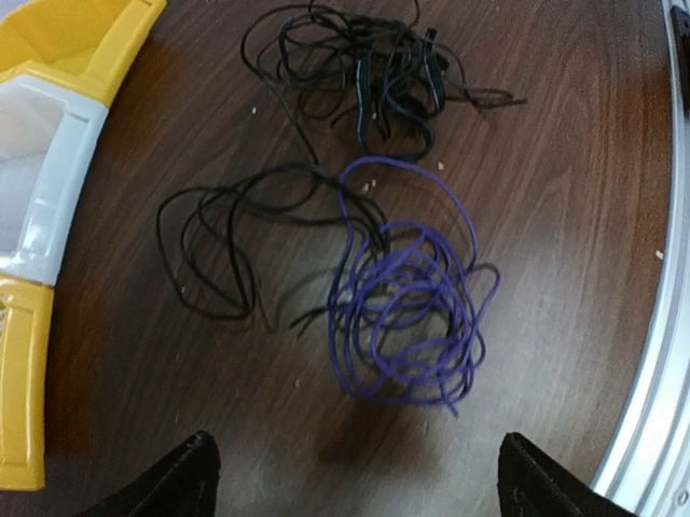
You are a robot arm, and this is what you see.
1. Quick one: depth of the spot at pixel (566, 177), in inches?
7.4 in
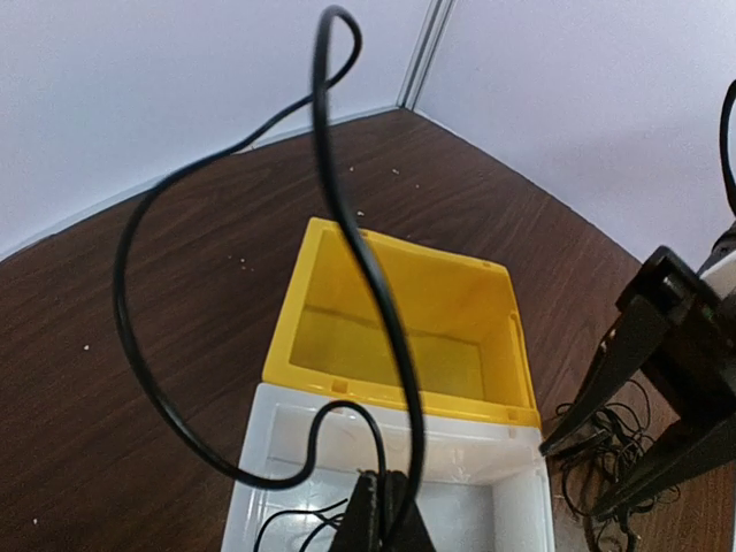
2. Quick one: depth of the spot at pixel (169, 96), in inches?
12.5 in
